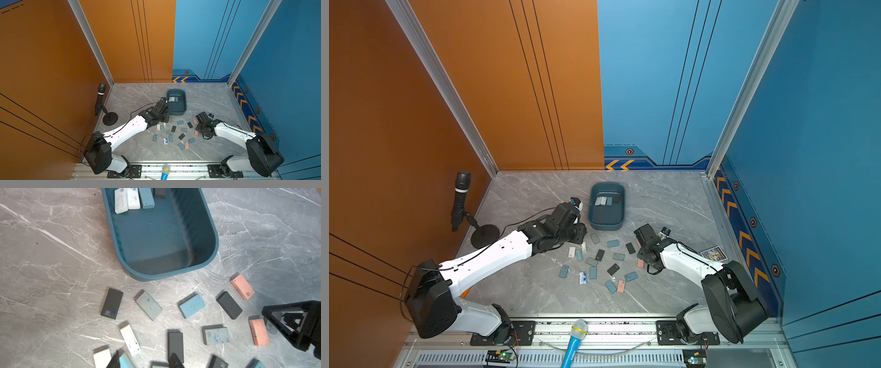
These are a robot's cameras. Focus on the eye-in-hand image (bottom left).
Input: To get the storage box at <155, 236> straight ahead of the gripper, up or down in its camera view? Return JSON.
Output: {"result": "up"}
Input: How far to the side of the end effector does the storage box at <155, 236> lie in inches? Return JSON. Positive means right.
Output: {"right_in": 0.8}
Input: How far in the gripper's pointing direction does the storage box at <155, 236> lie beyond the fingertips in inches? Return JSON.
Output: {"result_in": 8.8}
